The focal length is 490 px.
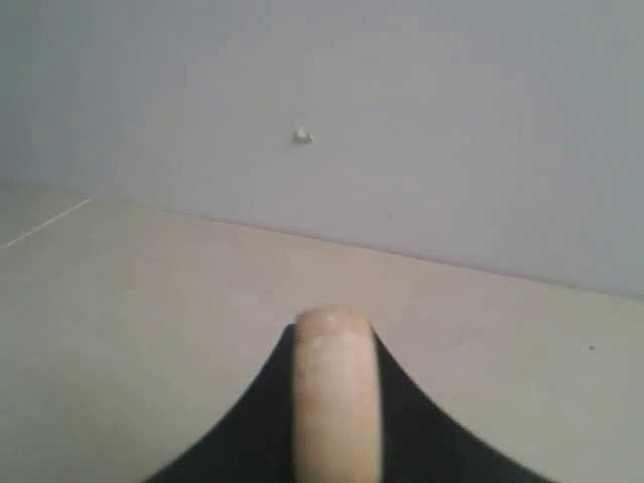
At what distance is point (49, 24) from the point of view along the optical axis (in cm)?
64.6

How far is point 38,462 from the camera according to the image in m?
0.389

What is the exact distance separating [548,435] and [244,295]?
0.307m

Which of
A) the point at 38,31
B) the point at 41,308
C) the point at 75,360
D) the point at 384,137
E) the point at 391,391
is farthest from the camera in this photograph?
the point at 38,31

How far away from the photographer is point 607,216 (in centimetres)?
35.9

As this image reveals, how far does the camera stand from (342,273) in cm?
50.6

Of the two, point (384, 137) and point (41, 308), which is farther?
point (41, 308)

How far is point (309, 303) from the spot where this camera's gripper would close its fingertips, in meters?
0.360

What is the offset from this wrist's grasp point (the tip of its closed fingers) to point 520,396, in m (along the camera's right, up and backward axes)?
(0.133, -0.083, -0.217)

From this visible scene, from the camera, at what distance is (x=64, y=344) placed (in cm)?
51.6

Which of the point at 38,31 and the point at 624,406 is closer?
the point at 624,406

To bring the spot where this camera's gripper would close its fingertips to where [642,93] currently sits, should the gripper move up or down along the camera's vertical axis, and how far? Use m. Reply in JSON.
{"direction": "up", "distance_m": 0.113}

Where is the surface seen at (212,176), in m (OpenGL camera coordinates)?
(-0.135, 0.059, -0.622)

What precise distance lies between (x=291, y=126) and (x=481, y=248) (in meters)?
0.214

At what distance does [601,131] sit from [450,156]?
0.109 meters

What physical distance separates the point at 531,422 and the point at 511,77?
0.228 meters

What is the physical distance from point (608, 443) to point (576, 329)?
96mm

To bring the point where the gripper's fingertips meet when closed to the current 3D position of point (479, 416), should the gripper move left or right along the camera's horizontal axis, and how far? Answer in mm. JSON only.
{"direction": "right", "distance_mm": 104}

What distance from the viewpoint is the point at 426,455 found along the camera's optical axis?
6.6 cm

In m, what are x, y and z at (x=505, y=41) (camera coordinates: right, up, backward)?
(0.123, 0.121, -0.332)

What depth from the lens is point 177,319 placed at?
0.507 metres

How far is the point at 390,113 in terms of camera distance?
414 mm

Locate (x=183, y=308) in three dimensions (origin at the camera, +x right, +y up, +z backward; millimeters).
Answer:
(-143, -89, -521)

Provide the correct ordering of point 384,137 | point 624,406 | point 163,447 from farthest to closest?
point 384,137, point 163,447, point 624,406

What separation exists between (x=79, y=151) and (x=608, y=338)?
2.476 feet

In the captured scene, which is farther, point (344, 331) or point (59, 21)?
point (59, 21)

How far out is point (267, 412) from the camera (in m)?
0.080
